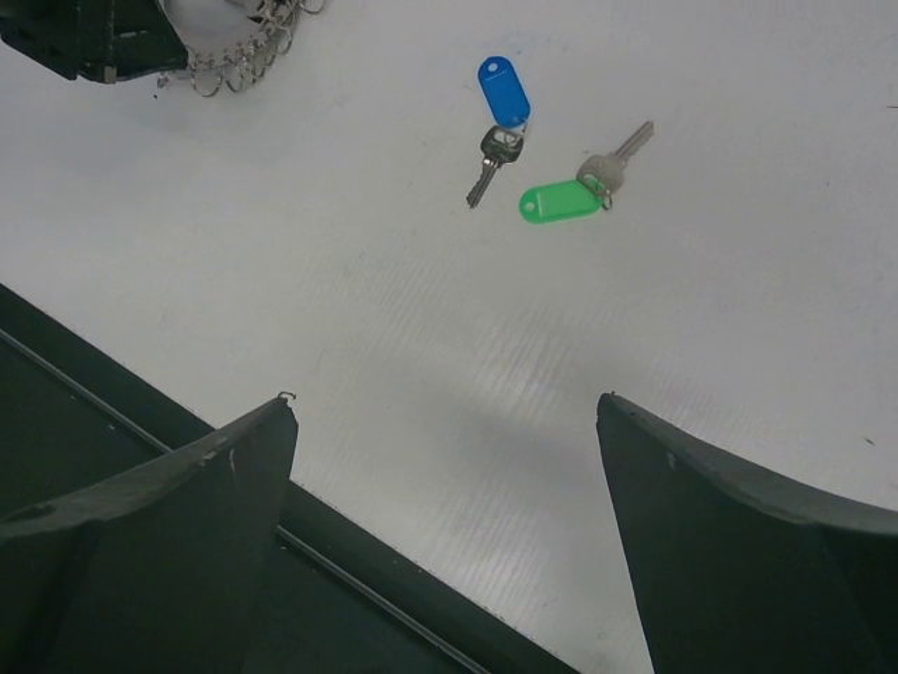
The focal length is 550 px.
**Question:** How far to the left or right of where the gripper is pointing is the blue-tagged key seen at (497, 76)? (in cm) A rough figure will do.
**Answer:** 3 cm right

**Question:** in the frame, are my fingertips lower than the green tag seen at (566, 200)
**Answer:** Yes

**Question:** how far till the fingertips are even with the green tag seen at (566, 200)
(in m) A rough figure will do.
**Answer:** Roughly 0.18 m

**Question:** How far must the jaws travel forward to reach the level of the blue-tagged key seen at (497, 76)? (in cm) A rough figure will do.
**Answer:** Roughly 26 cm

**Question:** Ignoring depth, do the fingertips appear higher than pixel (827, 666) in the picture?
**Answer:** Yes

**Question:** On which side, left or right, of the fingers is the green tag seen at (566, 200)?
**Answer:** Right

